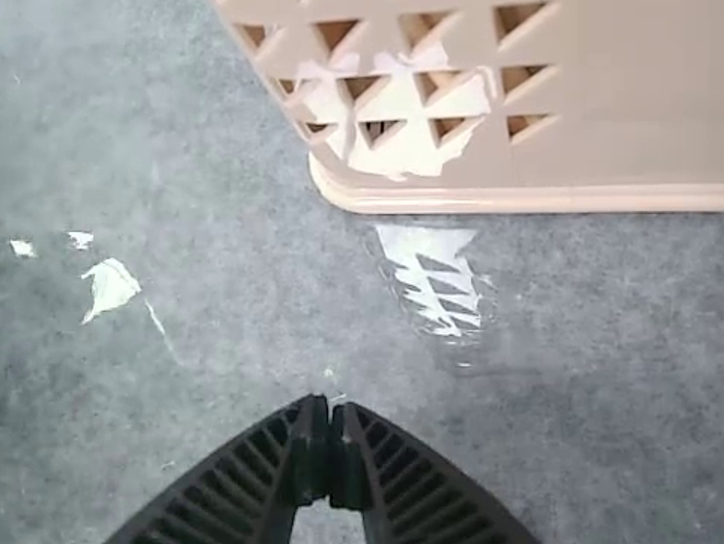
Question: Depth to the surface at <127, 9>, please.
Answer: 9.7 inches

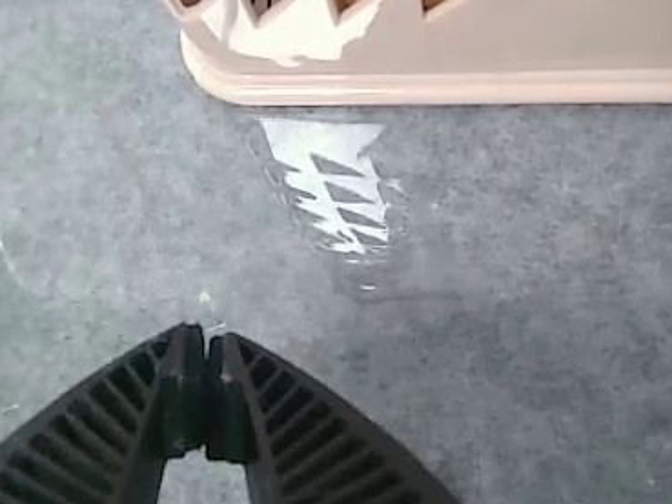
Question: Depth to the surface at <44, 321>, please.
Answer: 7.0 inches

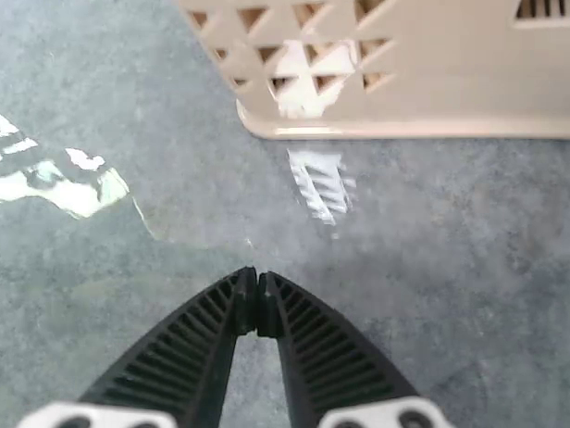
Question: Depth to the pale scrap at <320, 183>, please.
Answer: 6.7 inches

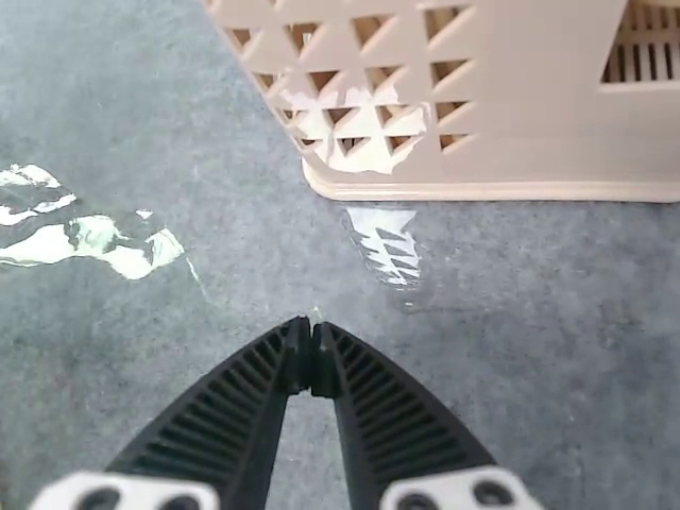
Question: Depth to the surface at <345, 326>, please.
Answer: 6.8 inches

